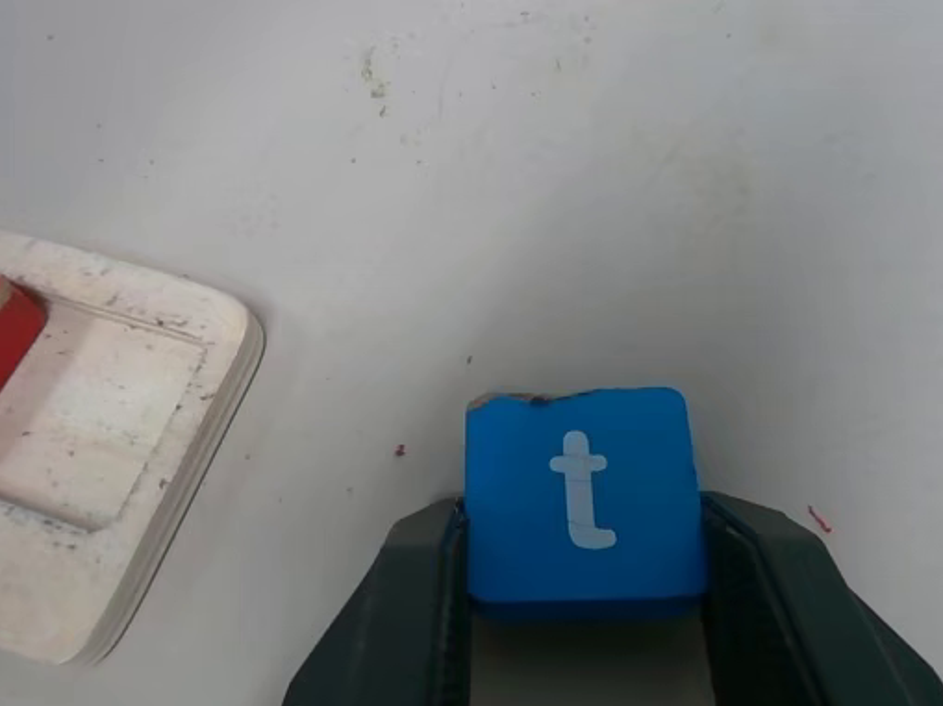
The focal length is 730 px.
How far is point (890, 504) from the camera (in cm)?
10.2
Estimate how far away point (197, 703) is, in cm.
9.6
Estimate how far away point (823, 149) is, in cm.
12.4
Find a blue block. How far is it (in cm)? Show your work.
Location: (582, 491)
Edges: (468, 510), (699, 500)
Span in the image = √((699 - 468)² + (510 - 500)²) = 231 px
True span ≈ 2.9 cm
Distance from the camera = focal length × true span / span in the image = 730 × 2.9 / 231 = 9.2 cm
